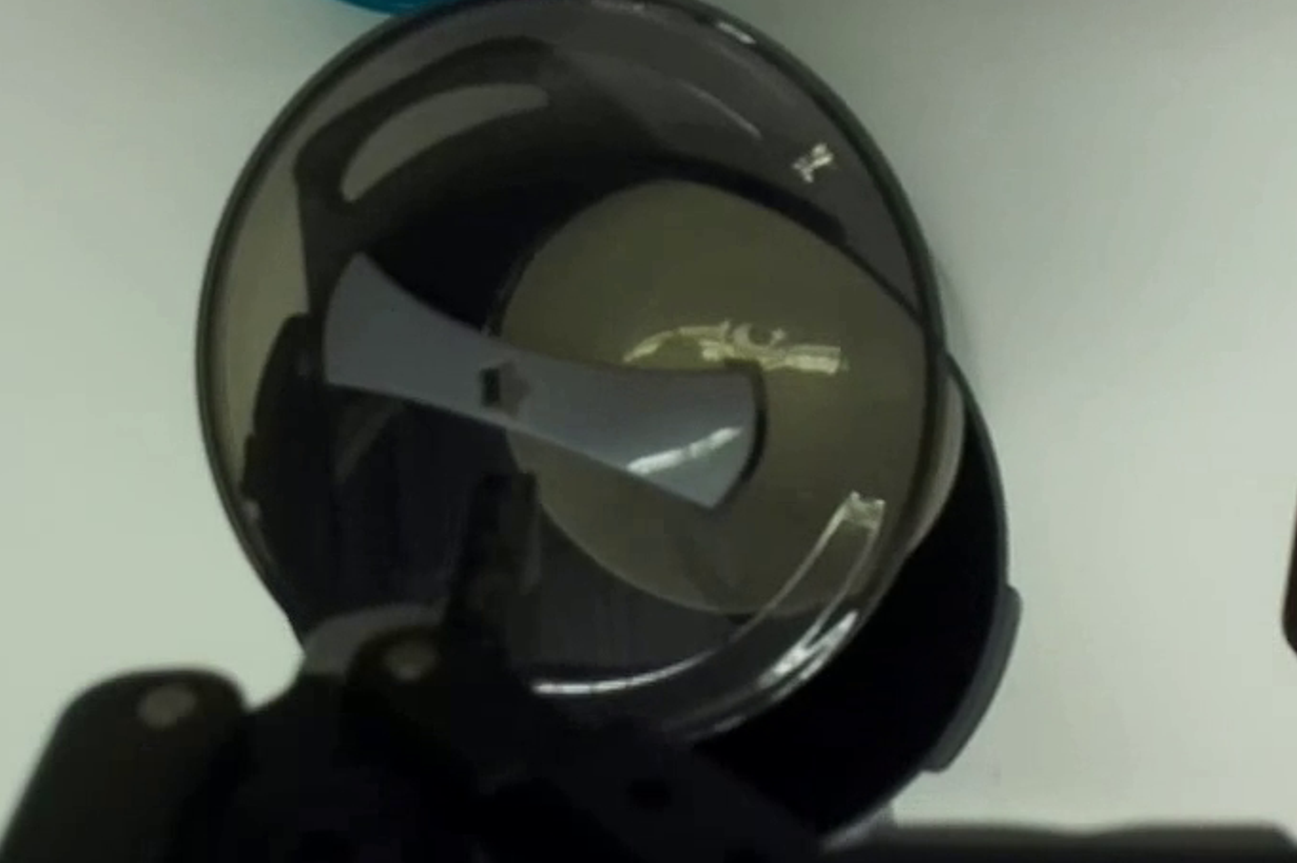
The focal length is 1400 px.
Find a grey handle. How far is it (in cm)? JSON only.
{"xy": [537, 388], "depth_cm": 18.9}
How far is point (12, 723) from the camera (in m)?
0.341
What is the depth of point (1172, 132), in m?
0.249
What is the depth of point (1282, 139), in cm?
24.6
